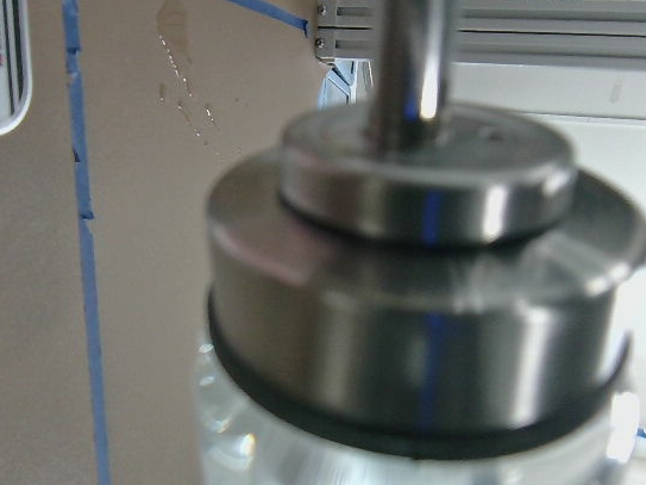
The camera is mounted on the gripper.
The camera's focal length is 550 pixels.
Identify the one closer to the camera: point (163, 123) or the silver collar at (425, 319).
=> The silver collar at (425, 319).
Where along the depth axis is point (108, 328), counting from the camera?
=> 12.1 inches.
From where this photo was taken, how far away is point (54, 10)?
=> 9.6 inches.
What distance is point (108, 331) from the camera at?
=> 12.1 inches.
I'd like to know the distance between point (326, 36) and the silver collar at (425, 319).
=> 16.8 inches.
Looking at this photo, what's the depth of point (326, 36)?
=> 23.2 inches.
